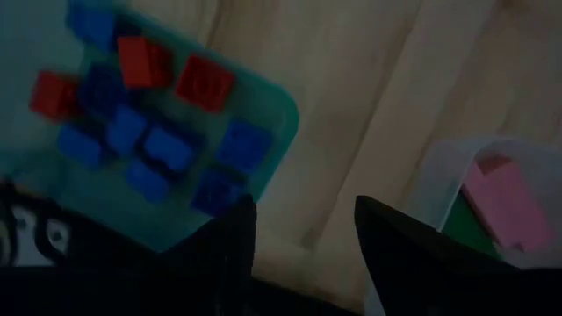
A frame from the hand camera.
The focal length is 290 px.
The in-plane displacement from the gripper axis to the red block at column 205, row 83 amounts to 7 cm to the left and 4 cm up.
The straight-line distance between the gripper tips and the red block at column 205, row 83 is 13 cm.
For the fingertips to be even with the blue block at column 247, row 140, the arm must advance 10 cm.
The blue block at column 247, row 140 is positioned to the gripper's left.
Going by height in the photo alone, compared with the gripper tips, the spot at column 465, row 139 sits higher.
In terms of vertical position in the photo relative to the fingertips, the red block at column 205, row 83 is further up.
